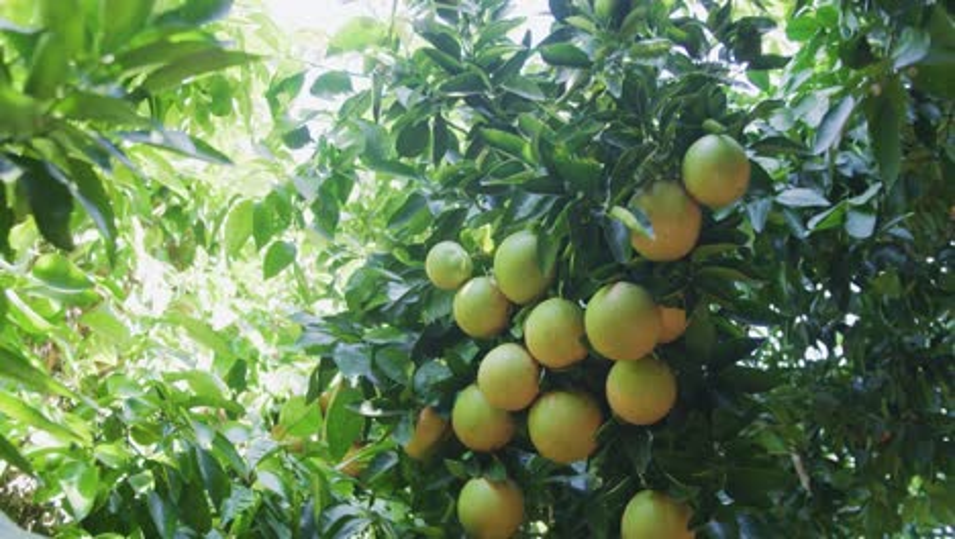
Ranking pixel (x=62, y=37) and the ripe orange at pixel (x=621, y=321) by distance from the camera, which comes out farther? Answer: ripe orange at pixel (x=621, y=321)
is pixel (x=702, y=172) nearer to camera compared to the green leaf at pixel (x=192, y=68) Answer: no
Which lies at the greater depth: pixel (x=913, y=58) or pixel (x=90, y=84)? Answer: pixel (x=913, y=58)
